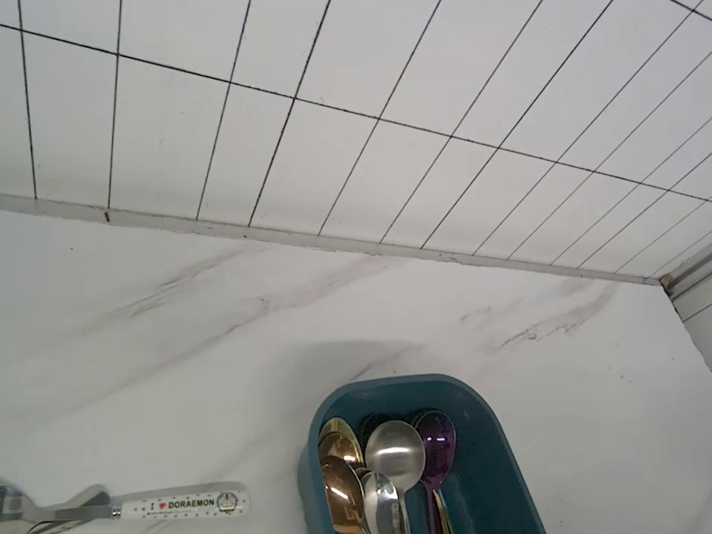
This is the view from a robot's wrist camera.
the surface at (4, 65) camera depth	32.9 cm
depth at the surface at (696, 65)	47.2 cm
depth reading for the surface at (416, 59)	39.9 cm
